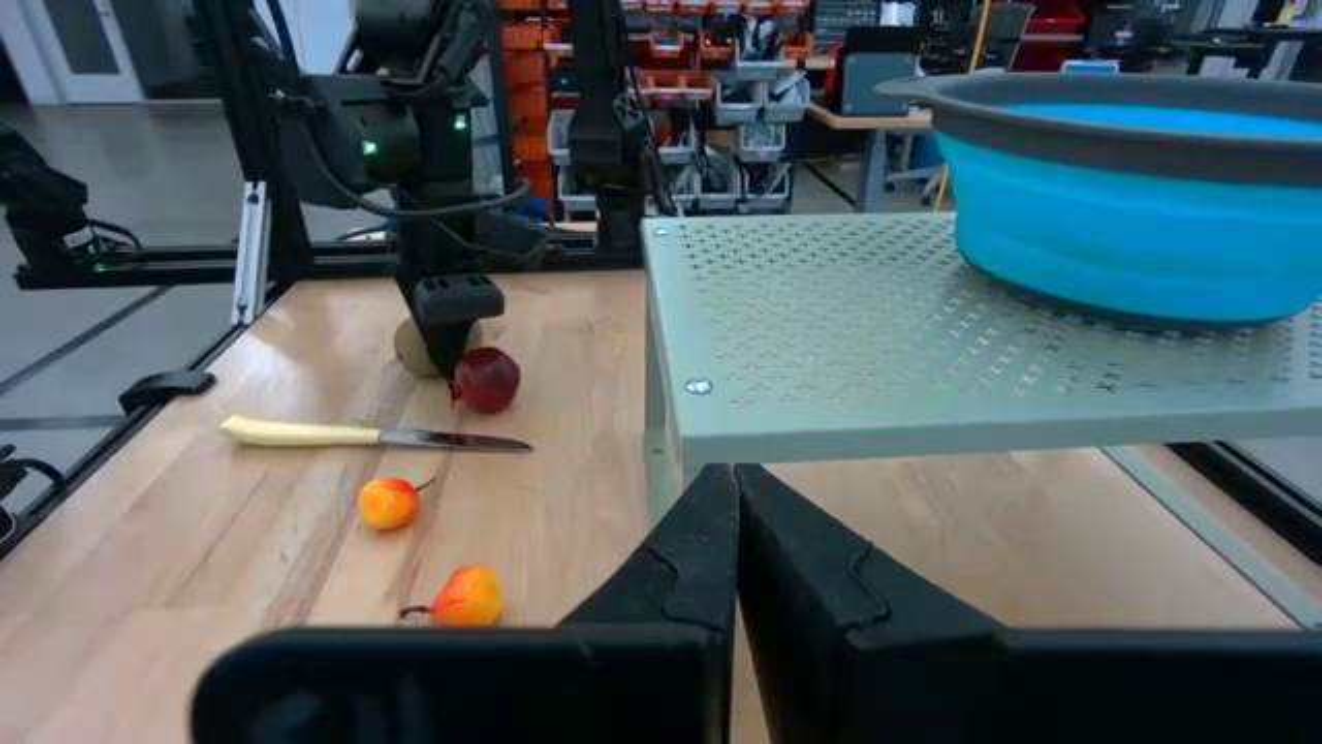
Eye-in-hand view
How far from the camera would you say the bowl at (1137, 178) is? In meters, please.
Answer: about 0.222 meters
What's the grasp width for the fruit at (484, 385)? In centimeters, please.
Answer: about 4.6 centimeters
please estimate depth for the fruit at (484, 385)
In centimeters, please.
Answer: about 48.0 centimeters
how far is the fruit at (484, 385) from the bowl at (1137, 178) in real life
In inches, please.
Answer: about 15.5 inches
